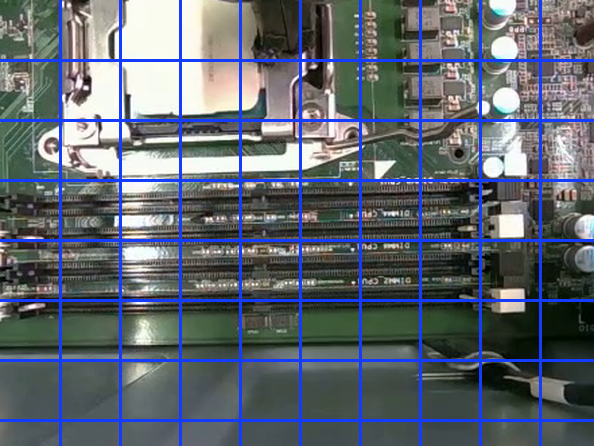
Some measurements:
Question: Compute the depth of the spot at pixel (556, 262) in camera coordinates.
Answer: The spot at pixel (556, 262) is at a depth of 15.9 centimeters.

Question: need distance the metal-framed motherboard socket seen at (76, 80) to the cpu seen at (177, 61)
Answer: The distance of the metal-framed motherboard socket seen at (76, 80) from the cpu seen at (177, 61) is about 3.2 centimeters.

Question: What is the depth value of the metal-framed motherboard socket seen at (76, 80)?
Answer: Along the camera's viewing axis, the metal-framed motherboard socket seen at (76, 80) is 16.7 centimeters out.

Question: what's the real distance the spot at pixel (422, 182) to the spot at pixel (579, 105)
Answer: The Euclidean distance from the spot at pixel (422, 182) to the spot at pixel (579, 105) measures 5.4 centimeters.

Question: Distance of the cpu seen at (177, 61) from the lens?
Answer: The cpu seen at (177, 61) lies at roughly 16.3 centimeters from the camera.

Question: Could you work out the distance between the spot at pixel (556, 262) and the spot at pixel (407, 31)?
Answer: Straight-line distance, the spot at pixel (556, 262) to the spot at pixel (407, 31): 8.3 centimeters.

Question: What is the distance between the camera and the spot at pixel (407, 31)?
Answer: The camera is separated from the spot at pixel (407, 31) by 16.0 centimeters.

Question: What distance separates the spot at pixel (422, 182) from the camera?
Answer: The image puts the spot at pixel (422, 182) at a depth of 16.3 centimeters.

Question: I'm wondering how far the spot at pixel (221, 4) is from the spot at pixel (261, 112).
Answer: Between the spot at pixel (261, 112) and the spot at pixel (221, 4), the distance is 3.5 centimeters.

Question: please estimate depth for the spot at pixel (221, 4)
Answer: The spot at pixel (221, 4) appears at a camera distance of 16.4 centimeters.

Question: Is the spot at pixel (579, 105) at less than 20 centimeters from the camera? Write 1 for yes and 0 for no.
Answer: 1

